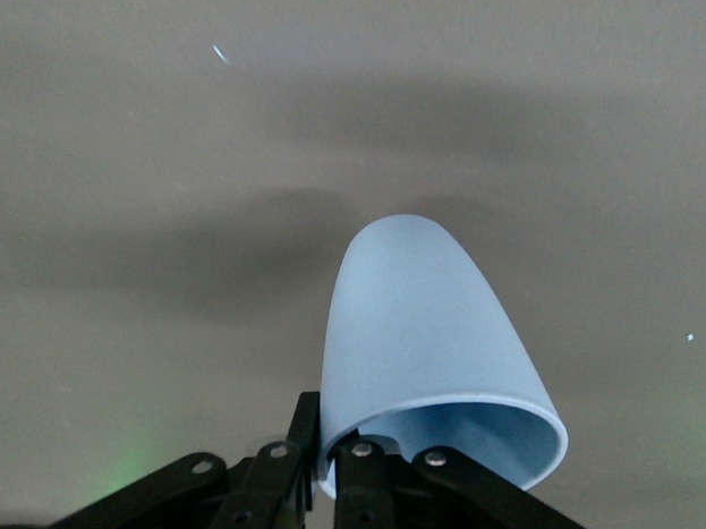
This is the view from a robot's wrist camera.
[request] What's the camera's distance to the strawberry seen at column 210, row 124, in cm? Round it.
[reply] The camera can't see the strawberry from here.
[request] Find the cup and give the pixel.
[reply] column 427, row 333
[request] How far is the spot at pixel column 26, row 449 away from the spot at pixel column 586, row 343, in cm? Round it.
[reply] Roughly 47 centimetres in a straight line.
